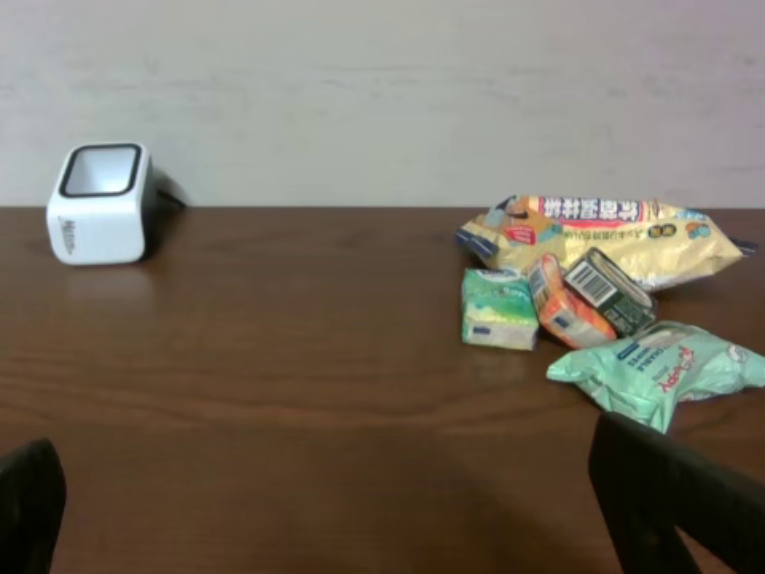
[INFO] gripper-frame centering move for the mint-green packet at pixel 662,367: right 213 mm, then down 105 mm
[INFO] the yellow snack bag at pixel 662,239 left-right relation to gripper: right
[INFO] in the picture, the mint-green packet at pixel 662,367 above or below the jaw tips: above
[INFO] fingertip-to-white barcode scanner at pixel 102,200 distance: 441 mm
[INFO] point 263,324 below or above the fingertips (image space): above
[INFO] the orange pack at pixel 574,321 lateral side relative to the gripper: right
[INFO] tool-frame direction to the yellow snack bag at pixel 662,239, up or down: down
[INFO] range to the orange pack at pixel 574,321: 367 mm
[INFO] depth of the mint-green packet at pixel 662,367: 314 mm
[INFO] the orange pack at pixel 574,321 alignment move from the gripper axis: right 185 mm, then down 105 mm
